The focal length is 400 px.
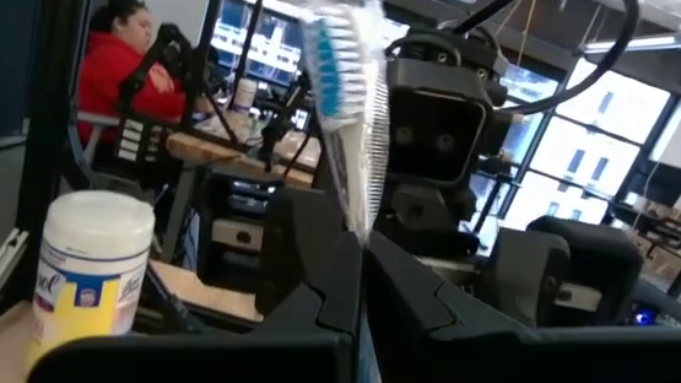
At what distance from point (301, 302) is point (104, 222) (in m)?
0.414

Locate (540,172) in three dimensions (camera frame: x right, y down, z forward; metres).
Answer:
(2.325, -0.224, 4.664)

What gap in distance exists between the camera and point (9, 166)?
260.7 cm

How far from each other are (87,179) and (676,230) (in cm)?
385.1

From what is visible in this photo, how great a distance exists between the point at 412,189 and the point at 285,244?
6.5 centimetres

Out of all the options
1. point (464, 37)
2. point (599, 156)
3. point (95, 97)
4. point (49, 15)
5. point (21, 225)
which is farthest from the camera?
point (599, 156)

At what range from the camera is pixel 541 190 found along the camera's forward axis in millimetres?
4694

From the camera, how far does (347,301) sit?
0.223 ft

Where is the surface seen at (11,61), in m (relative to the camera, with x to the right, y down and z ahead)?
(-2.399, -0.943, 2.792)

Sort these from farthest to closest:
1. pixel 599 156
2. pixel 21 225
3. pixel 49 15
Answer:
pixel 599 156 → pixel 21 225 → pixel 49 15

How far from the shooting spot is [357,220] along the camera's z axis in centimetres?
10.4

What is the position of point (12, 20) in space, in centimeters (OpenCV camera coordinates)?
(-231.8, -121.0, 270.3)

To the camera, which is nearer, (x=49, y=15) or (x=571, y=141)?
(x=49, y=15)

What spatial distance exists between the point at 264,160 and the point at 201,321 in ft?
3.335

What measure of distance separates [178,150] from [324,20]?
5.017ft

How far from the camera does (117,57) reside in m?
1.796

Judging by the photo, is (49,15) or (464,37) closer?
(464,37)

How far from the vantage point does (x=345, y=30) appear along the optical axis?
0.332ft

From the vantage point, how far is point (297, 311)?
0.211 feet

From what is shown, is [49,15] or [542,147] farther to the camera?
[542,147]

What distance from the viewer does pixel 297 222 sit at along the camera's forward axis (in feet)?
0.516

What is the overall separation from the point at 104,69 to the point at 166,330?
162.2 centimetres

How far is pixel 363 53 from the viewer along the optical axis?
101 mm
